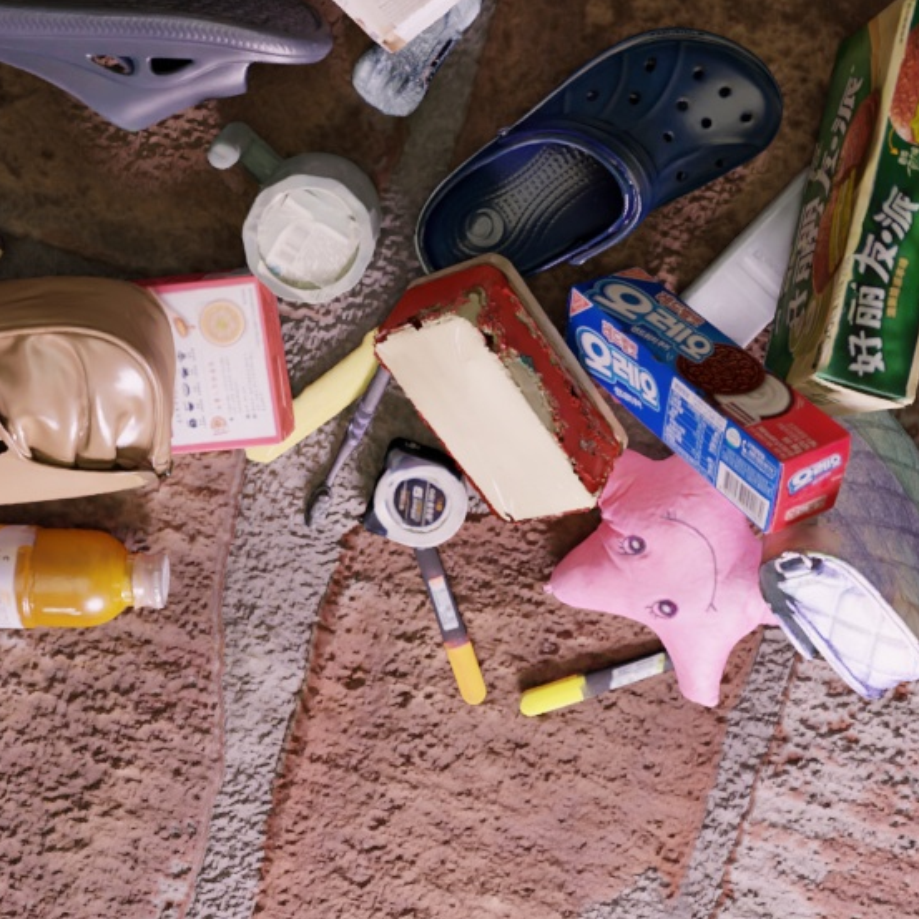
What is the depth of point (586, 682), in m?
1.06
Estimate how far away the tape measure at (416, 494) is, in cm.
102.6
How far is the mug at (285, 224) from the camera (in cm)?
94.6
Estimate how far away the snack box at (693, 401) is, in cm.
92.8
